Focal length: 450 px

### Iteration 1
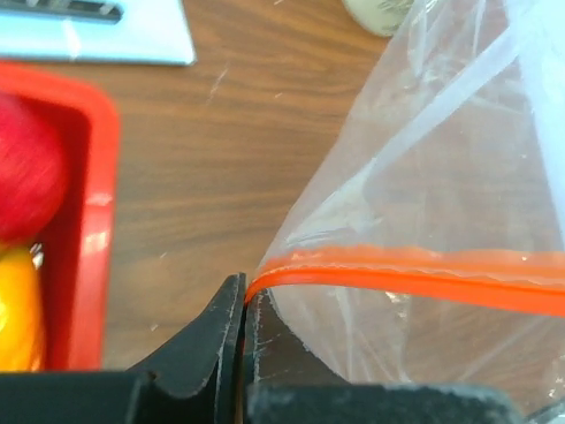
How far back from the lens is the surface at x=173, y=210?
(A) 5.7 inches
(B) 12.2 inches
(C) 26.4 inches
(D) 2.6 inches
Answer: B
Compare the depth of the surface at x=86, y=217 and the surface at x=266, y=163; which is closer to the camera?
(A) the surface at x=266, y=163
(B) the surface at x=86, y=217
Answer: B
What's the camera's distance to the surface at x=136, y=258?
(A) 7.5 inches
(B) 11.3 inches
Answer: B
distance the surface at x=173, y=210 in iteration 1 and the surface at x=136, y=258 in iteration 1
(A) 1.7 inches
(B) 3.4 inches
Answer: A

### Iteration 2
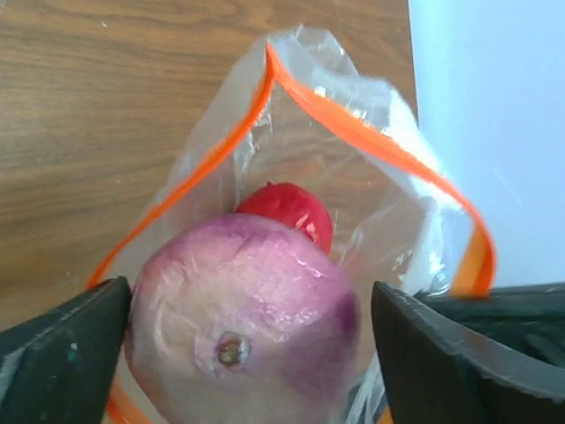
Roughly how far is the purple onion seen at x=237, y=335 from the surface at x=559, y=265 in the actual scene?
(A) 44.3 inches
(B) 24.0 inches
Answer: B
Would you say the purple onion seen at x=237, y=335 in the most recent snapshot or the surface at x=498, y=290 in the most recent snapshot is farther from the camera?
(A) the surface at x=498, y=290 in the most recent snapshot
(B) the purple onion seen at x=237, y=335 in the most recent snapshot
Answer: A
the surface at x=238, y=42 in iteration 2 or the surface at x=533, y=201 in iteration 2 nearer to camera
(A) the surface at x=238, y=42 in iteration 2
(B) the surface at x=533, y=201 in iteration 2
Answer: A
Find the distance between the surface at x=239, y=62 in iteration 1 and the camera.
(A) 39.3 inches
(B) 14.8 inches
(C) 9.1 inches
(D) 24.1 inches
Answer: B
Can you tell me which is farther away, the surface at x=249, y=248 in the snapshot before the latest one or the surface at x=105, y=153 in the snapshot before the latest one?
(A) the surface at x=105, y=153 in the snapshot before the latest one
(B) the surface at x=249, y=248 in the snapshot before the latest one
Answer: B
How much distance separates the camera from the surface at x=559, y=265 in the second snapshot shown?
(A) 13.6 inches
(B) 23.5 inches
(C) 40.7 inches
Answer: B
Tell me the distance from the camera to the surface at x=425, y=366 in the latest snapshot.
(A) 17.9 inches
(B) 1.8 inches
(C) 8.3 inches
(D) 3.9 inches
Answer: D
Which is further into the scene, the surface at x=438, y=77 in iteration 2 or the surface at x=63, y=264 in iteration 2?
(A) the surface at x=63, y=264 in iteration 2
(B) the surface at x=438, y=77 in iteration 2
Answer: B
